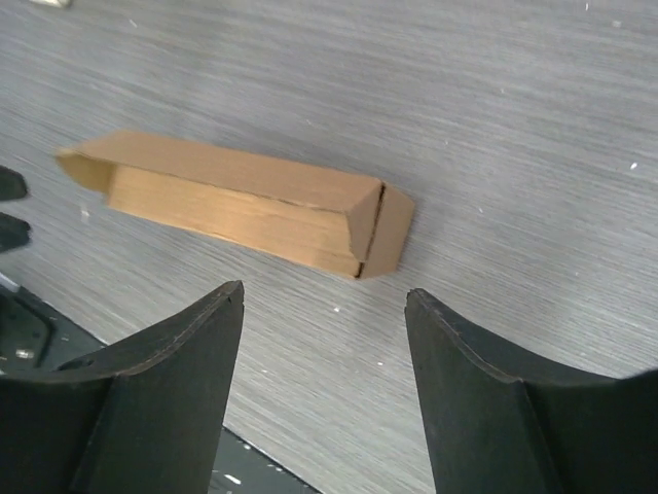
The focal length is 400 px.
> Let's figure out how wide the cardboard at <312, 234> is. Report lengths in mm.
The cardboard at <312, 234>: about 52 mm.
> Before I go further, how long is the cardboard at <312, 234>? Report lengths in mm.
It's 206 mm long.
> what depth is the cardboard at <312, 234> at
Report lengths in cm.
21.2 cm, roughly.
